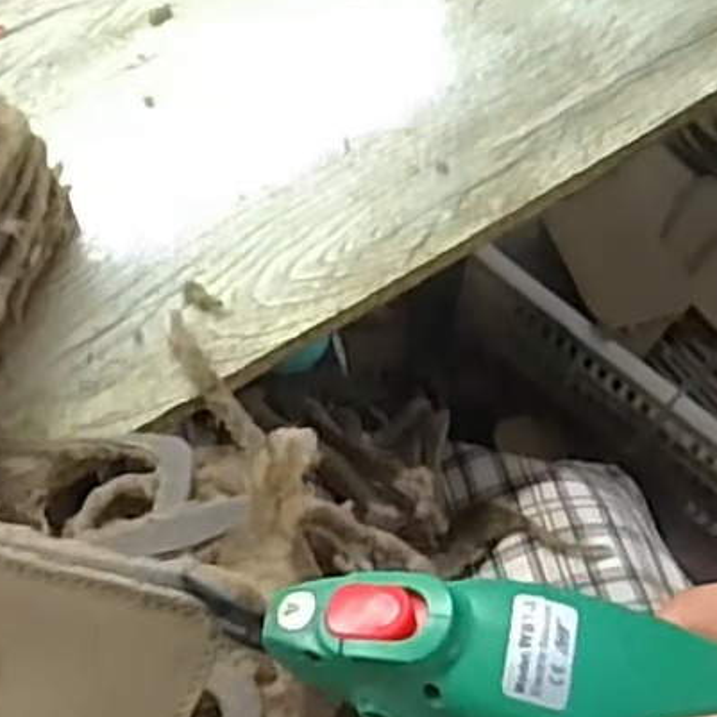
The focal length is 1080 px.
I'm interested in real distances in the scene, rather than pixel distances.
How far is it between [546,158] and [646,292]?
399 mm

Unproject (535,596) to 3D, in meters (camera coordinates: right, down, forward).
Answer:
(0.043, 0.058, 0.267)

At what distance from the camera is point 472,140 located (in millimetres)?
488

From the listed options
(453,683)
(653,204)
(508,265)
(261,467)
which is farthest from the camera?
(653,204)

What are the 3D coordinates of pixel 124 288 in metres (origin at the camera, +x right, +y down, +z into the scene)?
(-0.098, -0.029, 0.453)

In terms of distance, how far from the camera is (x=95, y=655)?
278 mm

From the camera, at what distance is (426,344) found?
40.03 inches

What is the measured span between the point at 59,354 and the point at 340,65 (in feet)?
0.628

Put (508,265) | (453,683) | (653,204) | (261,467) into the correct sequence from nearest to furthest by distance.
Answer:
(453,683) < (261,467) < (508,265) < (653,204)

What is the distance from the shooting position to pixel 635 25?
1.709ft

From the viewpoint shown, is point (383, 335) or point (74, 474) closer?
point (74, 474)

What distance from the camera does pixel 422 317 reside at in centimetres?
102.2

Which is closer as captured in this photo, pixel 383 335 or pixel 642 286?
pixel 642 286

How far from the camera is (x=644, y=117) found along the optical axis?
0.496 m

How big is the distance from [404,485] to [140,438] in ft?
0.427

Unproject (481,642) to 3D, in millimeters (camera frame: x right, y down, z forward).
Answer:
(29, 66, 258)

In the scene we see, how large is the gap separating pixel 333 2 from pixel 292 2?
0.020 meters

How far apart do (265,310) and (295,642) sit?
20.2 centimetres

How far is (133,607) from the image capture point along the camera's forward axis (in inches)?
10.96

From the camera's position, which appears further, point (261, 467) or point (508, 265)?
point (508, 265)

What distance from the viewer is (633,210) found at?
0.948 m

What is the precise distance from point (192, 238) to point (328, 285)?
0.208 feet

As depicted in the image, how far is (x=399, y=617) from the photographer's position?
0.848 feet
